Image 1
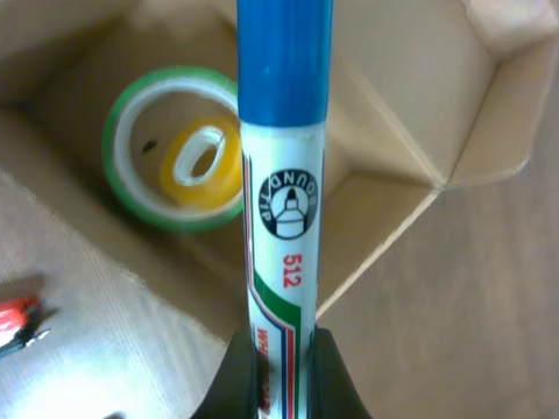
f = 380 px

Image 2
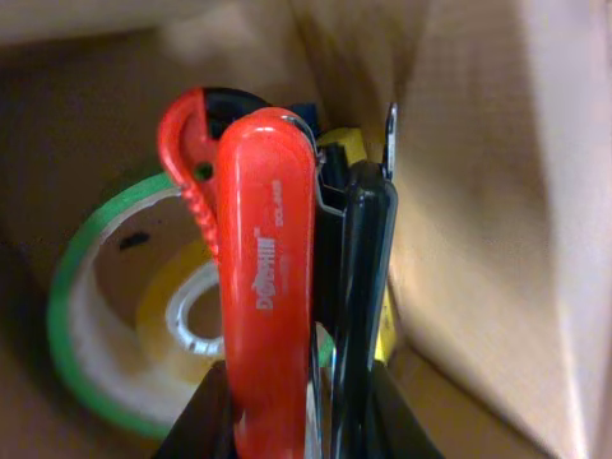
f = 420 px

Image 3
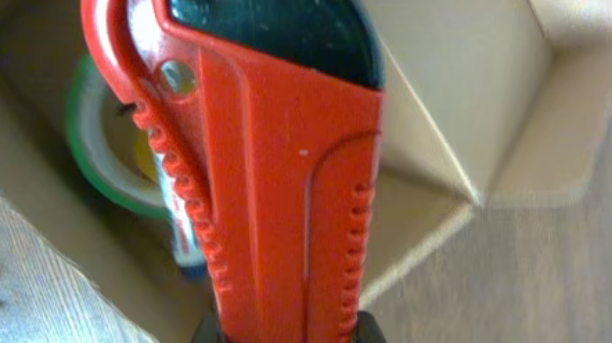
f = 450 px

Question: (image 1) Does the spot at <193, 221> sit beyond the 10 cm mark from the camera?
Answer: Yes

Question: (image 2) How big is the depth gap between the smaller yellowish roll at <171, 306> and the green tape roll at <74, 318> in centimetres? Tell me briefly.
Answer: Estimated 3.0 cm.

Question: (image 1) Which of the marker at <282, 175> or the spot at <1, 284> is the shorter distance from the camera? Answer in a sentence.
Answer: That's the marker at <282, 175>.

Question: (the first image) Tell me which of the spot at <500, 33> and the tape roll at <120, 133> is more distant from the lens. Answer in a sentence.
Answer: The spot at <500, 33> is the more distant one.

